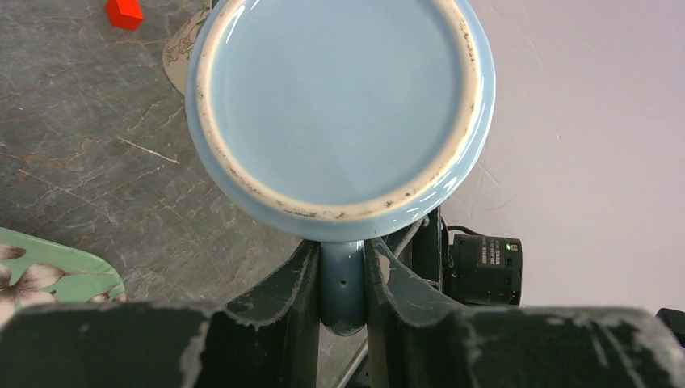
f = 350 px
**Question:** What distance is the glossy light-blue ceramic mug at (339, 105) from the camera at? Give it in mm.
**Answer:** 104mm

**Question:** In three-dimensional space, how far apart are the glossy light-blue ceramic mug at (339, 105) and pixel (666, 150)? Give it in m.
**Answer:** 0.616m

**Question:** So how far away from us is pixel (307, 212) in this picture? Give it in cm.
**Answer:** 10.0cm

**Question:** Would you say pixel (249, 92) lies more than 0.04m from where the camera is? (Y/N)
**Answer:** Y

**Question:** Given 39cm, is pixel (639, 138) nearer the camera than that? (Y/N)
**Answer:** N

